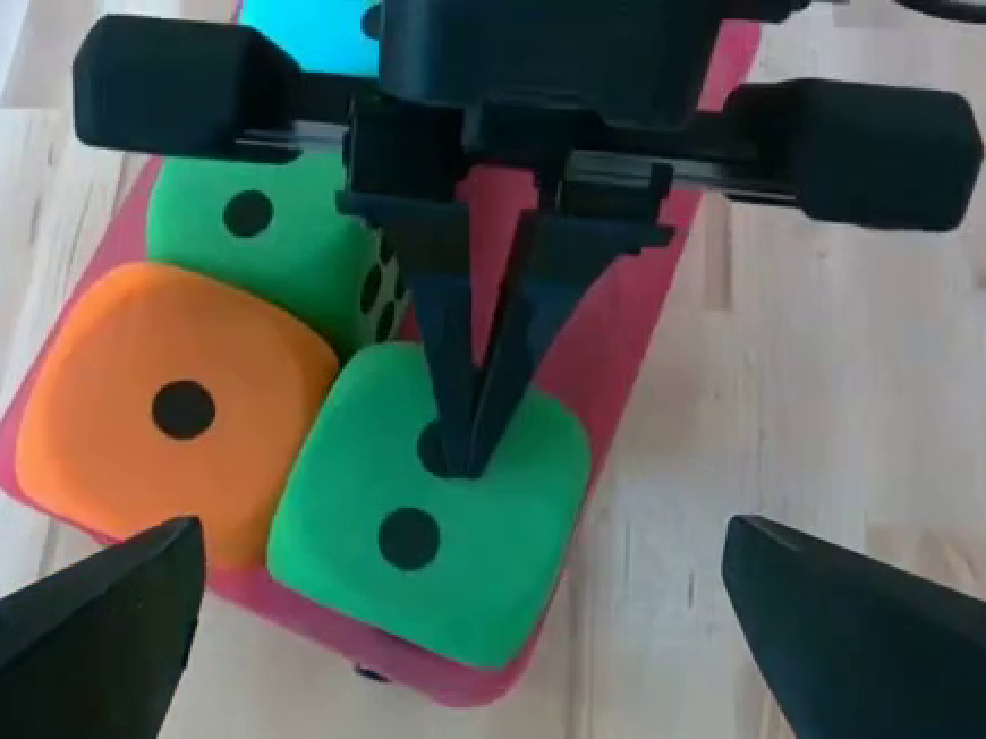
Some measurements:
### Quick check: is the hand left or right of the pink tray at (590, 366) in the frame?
Left.

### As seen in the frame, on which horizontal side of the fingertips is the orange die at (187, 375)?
Left.

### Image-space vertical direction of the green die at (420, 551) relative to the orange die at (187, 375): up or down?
Down.

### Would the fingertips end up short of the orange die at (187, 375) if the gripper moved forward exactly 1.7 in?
Yes.

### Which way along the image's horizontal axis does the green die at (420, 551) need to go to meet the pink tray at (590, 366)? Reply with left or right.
Right.

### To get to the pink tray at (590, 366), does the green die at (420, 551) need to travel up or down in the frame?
Up.

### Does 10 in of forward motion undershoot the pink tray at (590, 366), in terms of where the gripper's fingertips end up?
No.

